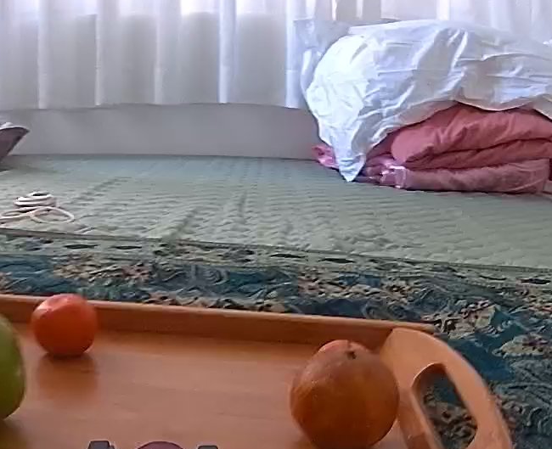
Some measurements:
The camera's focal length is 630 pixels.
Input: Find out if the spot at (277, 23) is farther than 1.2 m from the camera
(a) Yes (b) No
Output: (a)
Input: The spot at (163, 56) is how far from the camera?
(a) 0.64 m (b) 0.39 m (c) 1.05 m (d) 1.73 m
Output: (d)
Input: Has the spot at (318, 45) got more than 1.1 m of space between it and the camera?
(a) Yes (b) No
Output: (a)
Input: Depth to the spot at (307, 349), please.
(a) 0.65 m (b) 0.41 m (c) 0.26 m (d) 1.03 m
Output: (b)
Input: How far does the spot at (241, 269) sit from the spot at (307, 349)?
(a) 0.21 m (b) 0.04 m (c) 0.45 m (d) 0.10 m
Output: (a)
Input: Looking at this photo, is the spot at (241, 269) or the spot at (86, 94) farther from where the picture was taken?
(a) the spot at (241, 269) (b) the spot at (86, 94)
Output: (b)
